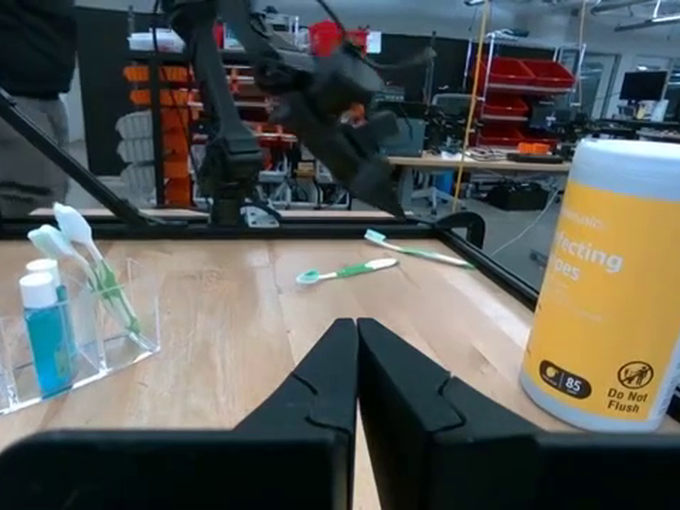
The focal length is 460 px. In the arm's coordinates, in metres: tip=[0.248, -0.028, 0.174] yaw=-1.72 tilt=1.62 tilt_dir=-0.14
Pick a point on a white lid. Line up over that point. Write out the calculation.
White lid: pixel (667, 169)
Spot straight below the gripper: below the picture
Gap right in the picture ≈ 0.208 m
Gap up in the picture ≈ 0.182 m
Picture right, in the arm's axes = (cos(yaw), sin(yaw)) = (cos(-1.72), sin(-1.72)) = (-0.149, -0.989)
Picture up, in the arm's axes = (-sin(yaw), cos(yaw)) = (0.989, -0.149)
Move = gap right × picture right + gap up × picture up = 0.208 × (-0.149, -0.989) + 0.182 × (0.989, -0.149) = (0.149, -0.233) m
Target = tip + move = (0.248, -0.028) + (0.149, -0.233) = (0.397, -0.261) m
Length of the move = √(0.149² + (-0.233)²) = 0.277 m
Lined up before moving (within 0.02 m)? 0.277 ≥ 0.02, so no
